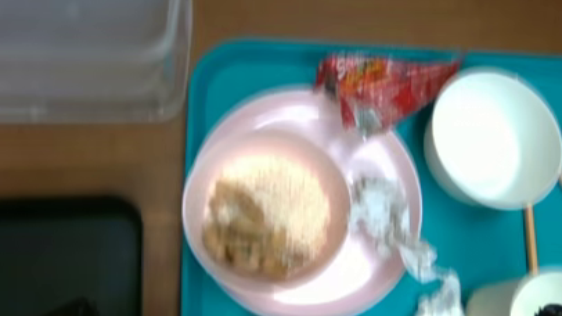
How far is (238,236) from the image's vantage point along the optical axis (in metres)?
0.328

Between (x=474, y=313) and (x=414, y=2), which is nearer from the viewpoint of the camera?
(x=474, y=313)

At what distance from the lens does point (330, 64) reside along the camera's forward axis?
359 millimetres

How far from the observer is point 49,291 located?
1.090ft

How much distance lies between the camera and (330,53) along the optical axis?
0.405 metres

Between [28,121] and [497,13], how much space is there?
1.491 feet

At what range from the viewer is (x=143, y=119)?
0.381 metres

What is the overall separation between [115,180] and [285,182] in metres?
0.134

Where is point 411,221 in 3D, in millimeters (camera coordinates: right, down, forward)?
(107, 52, 360)

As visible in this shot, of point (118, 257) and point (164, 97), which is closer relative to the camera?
point (118, 257)

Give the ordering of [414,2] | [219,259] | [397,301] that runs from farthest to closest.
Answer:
1. [414,2]
2. [397,301]
3. [219,259]

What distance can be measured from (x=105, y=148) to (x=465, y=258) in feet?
1.025

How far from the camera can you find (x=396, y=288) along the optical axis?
360mm

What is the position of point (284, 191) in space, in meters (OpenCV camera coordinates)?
(0.003, 0.027, 0.353)

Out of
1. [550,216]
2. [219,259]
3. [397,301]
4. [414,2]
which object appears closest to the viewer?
[219,259]

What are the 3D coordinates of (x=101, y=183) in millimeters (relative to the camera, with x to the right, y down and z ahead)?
(-139, 20, 364)

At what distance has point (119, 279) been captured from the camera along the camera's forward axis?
341 mm

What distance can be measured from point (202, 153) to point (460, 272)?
0.235 meters

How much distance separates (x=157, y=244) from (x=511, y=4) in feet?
1.404

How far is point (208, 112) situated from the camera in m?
0.386

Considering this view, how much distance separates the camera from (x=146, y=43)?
0.398m

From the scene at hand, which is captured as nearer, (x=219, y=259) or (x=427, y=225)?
(x=219, y=259)

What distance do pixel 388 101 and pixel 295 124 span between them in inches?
3.23
